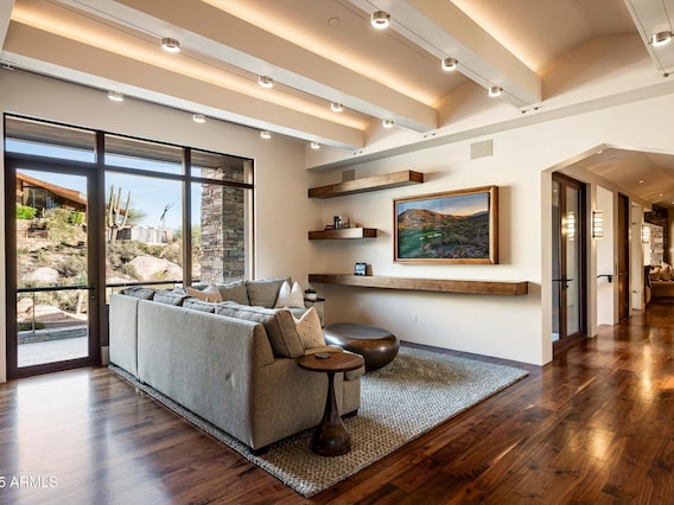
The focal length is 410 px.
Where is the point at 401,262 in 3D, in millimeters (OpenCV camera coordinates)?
(943, 146, 5898)

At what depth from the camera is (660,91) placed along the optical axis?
365cm

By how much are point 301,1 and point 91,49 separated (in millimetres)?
1931

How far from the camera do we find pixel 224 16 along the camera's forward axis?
3158 millimetres

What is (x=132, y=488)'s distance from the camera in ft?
7.59

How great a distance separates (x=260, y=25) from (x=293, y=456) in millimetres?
3367

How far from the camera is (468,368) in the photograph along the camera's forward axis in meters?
4.49

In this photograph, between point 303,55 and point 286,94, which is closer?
point 303,55

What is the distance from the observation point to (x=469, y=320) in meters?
5.25

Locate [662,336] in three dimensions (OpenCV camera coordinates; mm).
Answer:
(4979, 1277, 6065)

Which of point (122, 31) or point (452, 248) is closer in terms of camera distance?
point (122, 31)

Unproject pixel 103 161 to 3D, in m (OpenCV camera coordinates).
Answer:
(-2.77, -1.08, 4.99)

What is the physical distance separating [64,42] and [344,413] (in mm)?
3861

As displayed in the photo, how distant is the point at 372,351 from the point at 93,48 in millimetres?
3782

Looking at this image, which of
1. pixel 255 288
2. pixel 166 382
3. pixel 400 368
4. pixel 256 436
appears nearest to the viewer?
pixel 256 436

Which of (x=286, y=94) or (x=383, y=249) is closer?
(x=286, y=94)

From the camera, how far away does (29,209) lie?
458cm

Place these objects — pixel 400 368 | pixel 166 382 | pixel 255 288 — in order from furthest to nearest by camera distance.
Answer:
pixel 255 288, pixel 400 368, pixel 166 382

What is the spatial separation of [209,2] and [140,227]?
3.06 m

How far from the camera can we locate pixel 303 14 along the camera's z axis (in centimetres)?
344

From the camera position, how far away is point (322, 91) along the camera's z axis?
407 cm

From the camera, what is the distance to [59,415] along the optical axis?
339cm

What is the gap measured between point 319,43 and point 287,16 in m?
0.48
